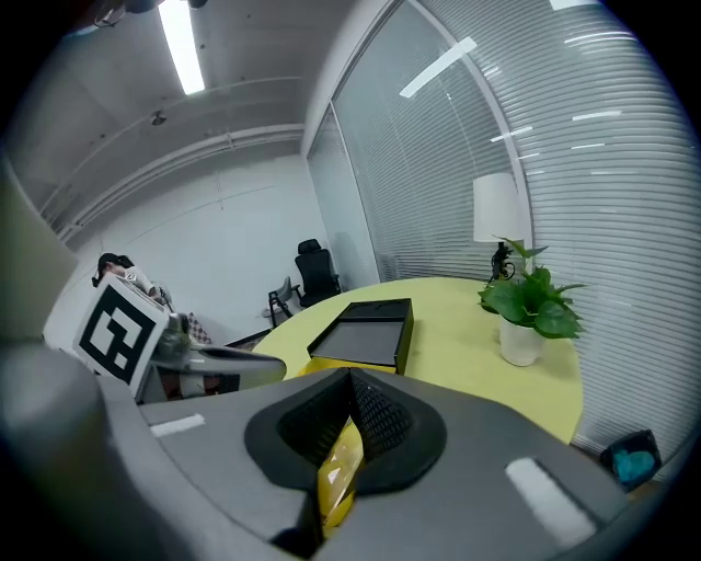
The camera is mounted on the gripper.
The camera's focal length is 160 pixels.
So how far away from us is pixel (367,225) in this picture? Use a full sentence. The z-distance from the camera to pixel (367,225) is 1.33m.
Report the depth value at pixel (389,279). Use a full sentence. In camera coordinates, pixel (389,279) has a depth of 1.34m.
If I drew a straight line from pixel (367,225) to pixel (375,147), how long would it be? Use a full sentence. Measured in 3D, the distance from pixel (367,225) to pixel (375,147) is 0.60m.
